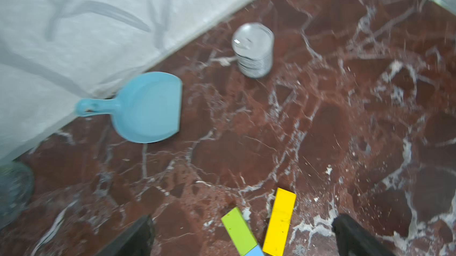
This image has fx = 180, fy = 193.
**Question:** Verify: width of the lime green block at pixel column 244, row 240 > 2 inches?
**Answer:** No.

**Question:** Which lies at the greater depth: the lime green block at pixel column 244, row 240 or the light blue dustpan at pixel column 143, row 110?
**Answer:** The light blue dustpan.

